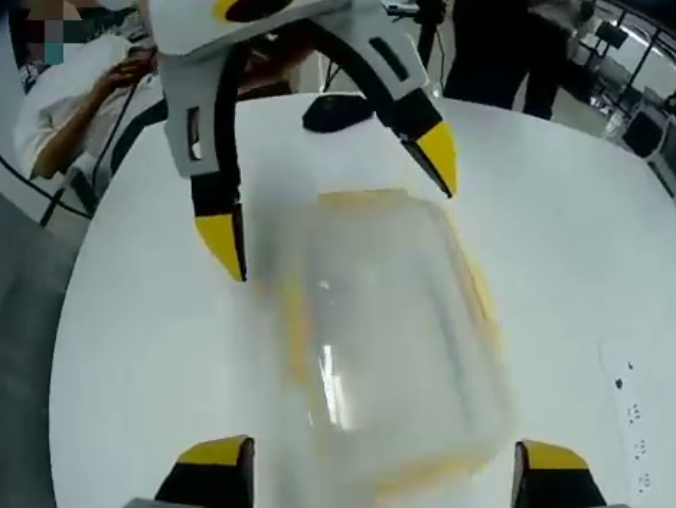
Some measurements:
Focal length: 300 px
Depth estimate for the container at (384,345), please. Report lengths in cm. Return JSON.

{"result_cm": 22.1}

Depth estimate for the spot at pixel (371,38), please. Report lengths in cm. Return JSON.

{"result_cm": 11.6}

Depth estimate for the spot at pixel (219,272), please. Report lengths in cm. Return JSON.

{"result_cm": 26.0}

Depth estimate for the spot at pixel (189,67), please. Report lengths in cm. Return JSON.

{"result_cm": 11.2}

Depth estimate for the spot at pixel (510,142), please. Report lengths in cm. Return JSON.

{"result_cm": 40.1}

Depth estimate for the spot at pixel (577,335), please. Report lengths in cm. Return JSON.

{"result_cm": 21.9}

